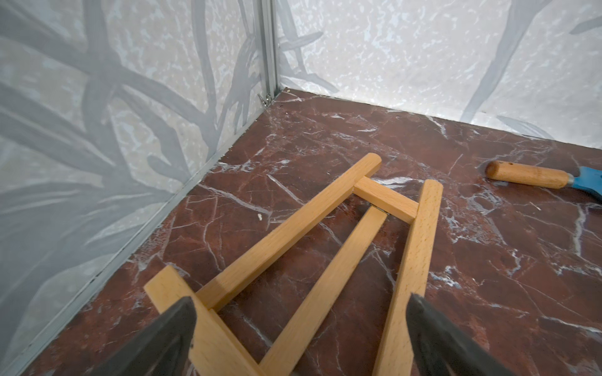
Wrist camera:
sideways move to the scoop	right by 25.8 centimetres
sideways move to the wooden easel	left by 4.6 centimetres
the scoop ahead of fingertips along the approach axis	17.9 centimetres
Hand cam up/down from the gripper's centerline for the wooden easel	down
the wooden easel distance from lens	12.0 centimetres
